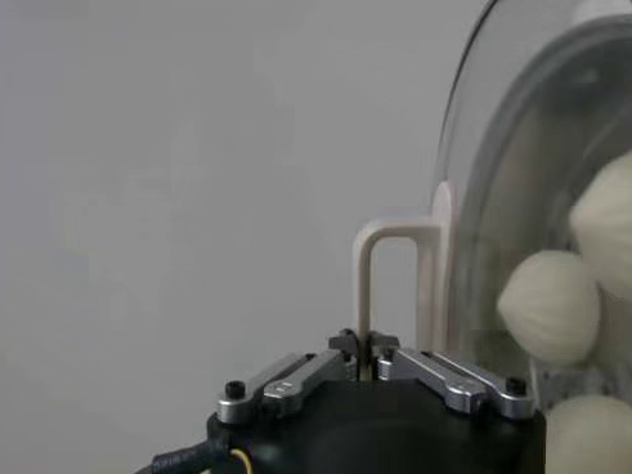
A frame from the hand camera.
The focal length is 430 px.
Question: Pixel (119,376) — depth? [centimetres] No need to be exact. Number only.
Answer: 55

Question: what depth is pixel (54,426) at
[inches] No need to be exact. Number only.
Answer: 22

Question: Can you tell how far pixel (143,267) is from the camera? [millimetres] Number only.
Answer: 540

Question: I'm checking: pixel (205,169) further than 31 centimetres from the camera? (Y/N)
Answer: Y

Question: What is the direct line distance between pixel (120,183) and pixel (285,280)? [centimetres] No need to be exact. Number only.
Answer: 24

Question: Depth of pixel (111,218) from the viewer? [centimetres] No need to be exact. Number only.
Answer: 54

